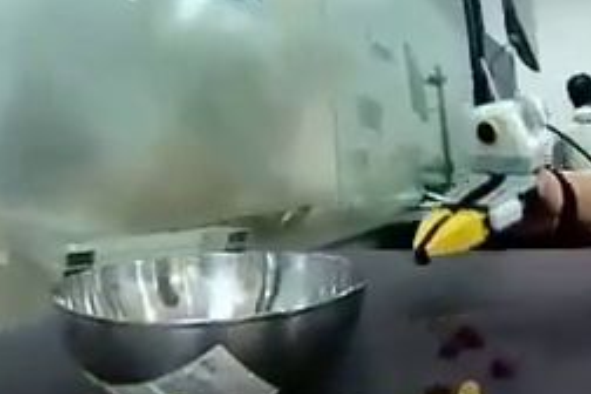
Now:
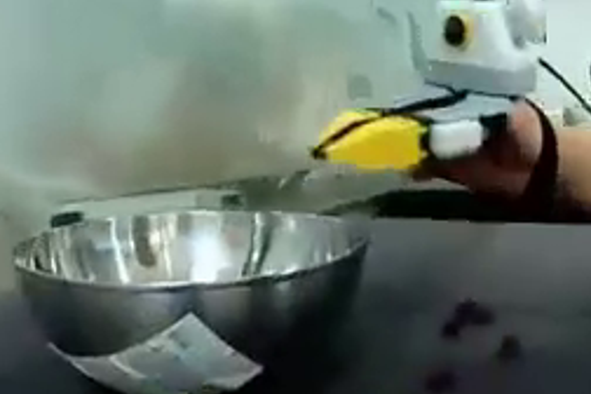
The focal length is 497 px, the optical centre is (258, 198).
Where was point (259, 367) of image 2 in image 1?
[276, 389]
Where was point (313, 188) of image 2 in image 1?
[314, 223]
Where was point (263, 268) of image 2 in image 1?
[275, 304]
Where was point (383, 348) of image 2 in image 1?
[386, 373]
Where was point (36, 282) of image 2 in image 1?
[77, 322]
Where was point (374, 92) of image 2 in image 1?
[371, 126]
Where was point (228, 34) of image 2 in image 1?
[228, 73]
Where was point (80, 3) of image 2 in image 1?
[87, 46]
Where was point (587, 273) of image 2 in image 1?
[579, 296]
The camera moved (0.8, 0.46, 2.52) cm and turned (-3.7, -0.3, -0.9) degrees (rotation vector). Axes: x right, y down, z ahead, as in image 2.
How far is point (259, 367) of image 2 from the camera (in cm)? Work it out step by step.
In image 1: (276, 389)
Lens distortion: too large to triangulate
Depth by eye ≈ 21.4 cm
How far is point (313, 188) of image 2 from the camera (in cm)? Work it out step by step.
In image 1: (314, 223)
Lens distortion: small
Corrected for the turn = (314, 223) rotated by (3.7, 0.3, 0.9) degrees = (316, 192)
Shift in y = 192 - 188 = 4 px, too small to triangulate
Depth by eye ≈ 114.7 cm
